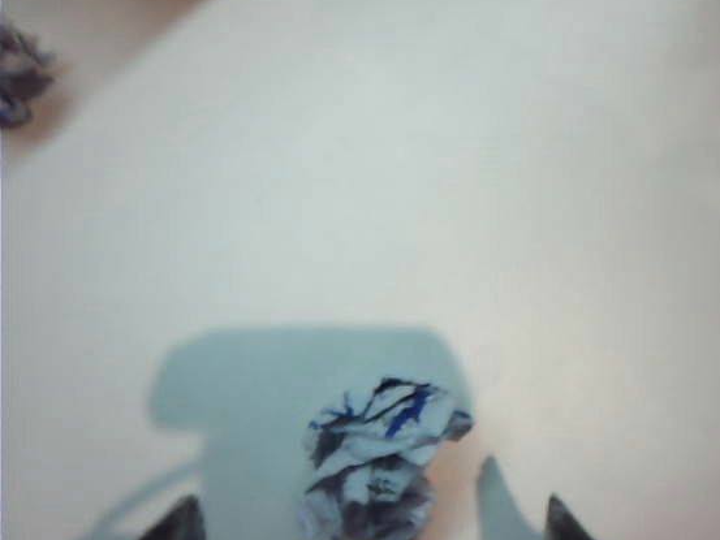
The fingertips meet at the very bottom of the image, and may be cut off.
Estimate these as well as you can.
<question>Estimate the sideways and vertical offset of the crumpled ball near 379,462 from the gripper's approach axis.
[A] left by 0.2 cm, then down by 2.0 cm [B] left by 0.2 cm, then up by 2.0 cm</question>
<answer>A</answer>
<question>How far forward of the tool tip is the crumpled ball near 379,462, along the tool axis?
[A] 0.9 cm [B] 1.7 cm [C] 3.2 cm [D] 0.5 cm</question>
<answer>C</answer>
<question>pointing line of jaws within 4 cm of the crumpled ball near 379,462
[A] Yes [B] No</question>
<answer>A</answer>
